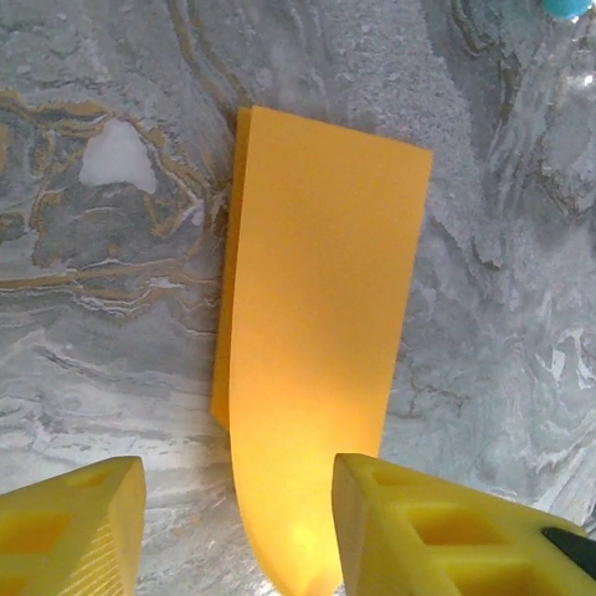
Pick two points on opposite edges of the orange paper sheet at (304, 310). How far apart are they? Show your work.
Actual size ≈ 16.3 cm
Endpoints: (260, 561), (337, 129)
Size in pixels = sqrt((337 - 260)^2 + (561 - 129)^2) = 439 px
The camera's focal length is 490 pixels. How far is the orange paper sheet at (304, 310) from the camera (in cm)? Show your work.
Depth = focal length * actual size / size in pixels = 490 * 16.3 / 439 = 18.2 cm
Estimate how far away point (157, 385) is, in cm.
15.2
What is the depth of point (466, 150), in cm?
22.0
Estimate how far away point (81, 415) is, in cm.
13.9
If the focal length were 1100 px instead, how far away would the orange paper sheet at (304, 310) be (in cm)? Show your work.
Depth = focal length * actual size / size in pixels = 1100 * 16.3 / 439 = 40.8 cm
